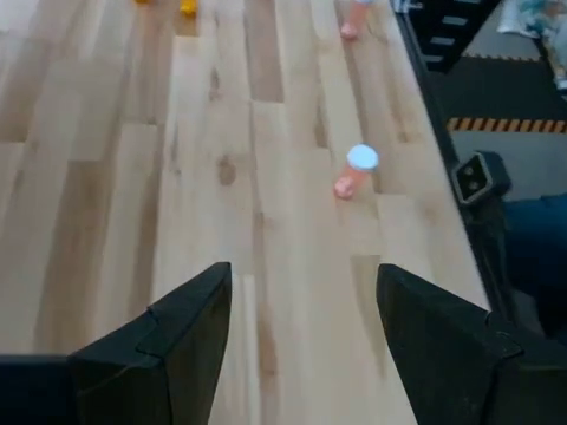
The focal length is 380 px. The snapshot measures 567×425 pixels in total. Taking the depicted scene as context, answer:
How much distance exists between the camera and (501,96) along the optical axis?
187.6 cm

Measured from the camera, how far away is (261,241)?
36.8 cm

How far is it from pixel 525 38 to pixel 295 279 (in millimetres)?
2469

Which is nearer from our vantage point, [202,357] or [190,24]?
[202,357]

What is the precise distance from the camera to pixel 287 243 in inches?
14.65

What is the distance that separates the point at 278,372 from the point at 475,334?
278 millimetres

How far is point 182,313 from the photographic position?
2.84 inches

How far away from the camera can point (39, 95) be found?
397 millimetres

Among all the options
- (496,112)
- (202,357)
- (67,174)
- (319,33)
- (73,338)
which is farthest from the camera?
(496,112)

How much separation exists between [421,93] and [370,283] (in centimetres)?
28.1

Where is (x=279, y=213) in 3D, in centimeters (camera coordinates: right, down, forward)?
(-0.4, 0.1, 38.5)

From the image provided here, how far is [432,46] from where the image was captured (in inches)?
29.90

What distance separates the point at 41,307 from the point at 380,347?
0.29 metres

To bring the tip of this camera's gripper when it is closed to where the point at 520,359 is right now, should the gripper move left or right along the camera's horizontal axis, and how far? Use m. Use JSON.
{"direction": "right", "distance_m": 0.028}

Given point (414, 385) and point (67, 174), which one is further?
point (67, 174)

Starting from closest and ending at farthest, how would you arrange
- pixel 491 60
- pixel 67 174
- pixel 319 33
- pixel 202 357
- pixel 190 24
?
1. pixel 202 357
2. pixel 67 174
3. pixel 190 24
4. pixel 319 33
5. pixel 491 60

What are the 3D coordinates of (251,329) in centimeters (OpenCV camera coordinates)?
(-2.8, 10.2, 32.9)

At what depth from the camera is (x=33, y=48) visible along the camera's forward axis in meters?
0.42

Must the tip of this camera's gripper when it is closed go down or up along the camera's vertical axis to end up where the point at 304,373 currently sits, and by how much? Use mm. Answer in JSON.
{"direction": "down", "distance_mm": 116}

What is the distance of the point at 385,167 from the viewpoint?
438 millimetres

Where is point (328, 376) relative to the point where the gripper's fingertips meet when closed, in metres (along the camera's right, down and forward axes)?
(0.031, 0.119, 0.214)

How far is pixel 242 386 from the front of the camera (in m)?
0.31

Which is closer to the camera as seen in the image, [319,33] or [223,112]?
[223,112]

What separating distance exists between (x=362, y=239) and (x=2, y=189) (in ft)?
1.13

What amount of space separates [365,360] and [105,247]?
0.825 feet

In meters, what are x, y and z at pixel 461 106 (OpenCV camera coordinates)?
(0.827, -0.491, 1.790)

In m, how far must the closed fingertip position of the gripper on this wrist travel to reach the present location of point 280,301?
0.24
